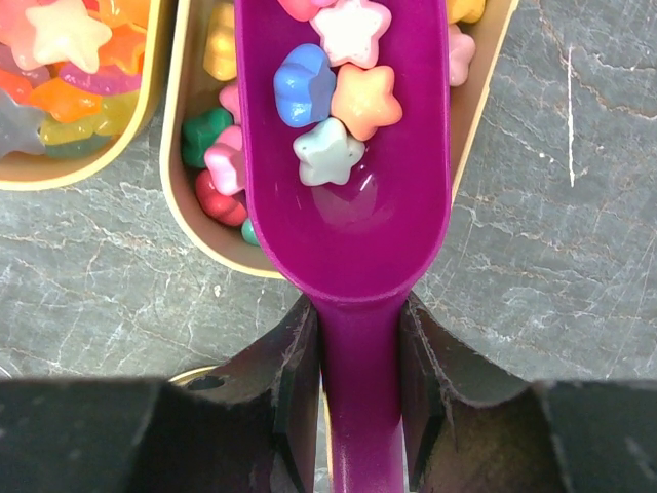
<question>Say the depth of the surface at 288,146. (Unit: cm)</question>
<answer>13.9cm</answer>
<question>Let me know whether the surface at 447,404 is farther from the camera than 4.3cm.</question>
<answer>Yes</answer>
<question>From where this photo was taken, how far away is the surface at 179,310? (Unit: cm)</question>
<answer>20.7cm</answer>
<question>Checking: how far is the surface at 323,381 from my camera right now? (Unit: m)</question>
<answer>0.128m</answer>
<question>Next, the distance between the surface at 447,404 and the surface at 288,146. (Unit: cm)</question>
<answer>9.9cm</answer>
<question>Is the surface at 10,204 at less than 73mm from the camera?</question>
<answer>No</answer>
